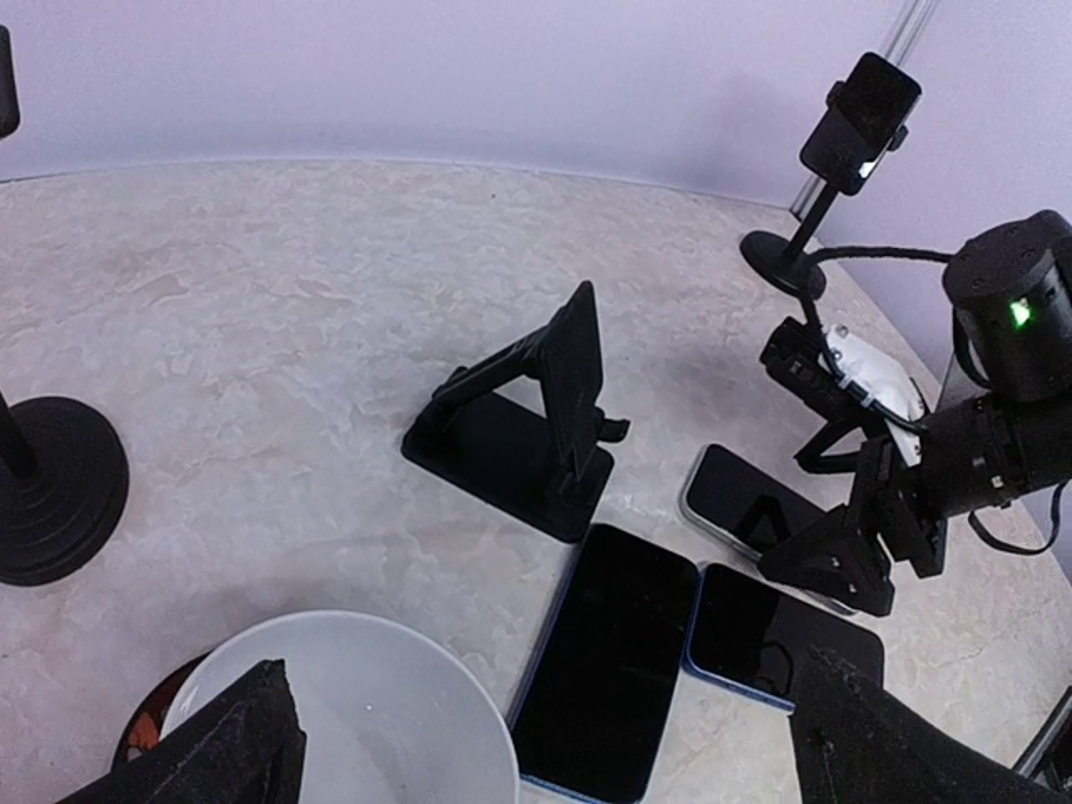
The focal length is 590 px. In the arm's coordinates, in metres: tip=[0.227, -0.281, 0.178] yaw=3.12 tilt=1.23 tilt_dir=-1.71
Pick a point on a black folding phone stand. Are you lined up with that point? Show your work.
Black folding phone stand: at (463, 439)
Spot straight below the gripper: (436, 777)
Gap right in the picture: about 0.005 m
Gap up in the picture: about 0.191 m
Picture right, in the arm's axes = (cos(yaw), sin(yaw)) = (cos(3.12), sin(3.12)) = (-1.000, 0.022)
Picture up, in the arm's axes = (-sin(yaw), cos(yaw)) = (-0.022, -1.000)
Move = gap right * picture right + gap up * picture up = 0.005 * (-1.000, 0.022) + 0.191 * (-0.022, -1.000) = (-0.009, -0.191) m
New position = tip + move = (0.227, -0.281) + (-0.009, -0.191) = (0.218, -0.472) m
Length of the move = sqrt((-0.009)^2 + (-0.191)^2) = 0.191 m
Lined up (within 0.02 m)? 0.191 >= 0.02, so no
